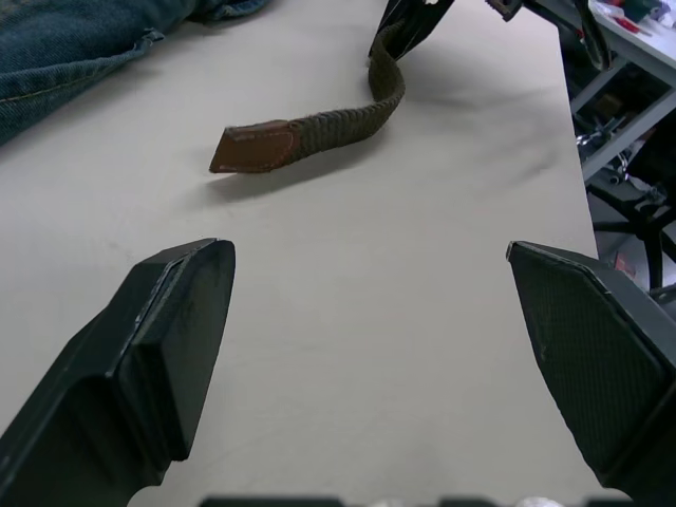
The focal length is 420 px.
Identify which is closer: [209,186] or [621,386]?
[621,386]

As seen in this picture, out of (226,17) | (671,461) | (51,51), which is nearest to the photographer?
(671,461)

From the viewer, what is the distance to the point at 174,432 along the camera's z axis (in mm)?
66

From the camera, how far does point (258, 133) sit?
204 mm

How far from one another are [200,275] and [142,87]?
0.217 metres

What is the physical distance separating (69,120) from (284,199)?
0.116m

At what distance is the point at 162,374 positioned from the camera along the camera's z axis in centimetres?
6.0

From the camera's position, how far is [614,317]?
0.064 metres

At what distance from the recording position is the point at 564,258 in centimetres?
8.0

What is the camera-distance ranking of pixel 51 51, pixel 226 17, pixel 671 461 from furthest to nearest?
1. pixel 226 17
2. pixel 51 51
3. pixel 671 461

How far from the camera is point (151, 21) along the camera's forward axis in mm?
245

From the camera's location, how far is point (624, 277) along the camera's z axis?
0.072m

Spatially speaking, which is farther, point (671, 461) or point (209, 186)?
point (209, 186)

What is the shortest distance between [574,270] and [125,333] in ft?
0.246

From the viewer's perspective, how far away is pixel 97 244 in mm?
177

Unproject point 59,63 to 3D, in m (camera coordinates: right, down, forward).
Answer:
(-0.137, -0.093, 0.203)

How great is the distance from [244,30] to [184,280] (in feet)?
1.024

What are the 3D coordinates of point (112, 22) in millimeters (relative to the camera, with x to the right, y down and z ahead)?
(-123, -127, 226)

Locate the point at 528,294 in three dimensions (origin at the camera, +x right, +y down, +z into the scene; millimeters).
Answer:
(43, 9, 92)

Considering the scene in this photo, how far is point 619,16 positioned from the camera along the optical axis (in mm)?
1100

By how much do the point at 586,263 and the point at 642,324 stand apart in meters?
0.017
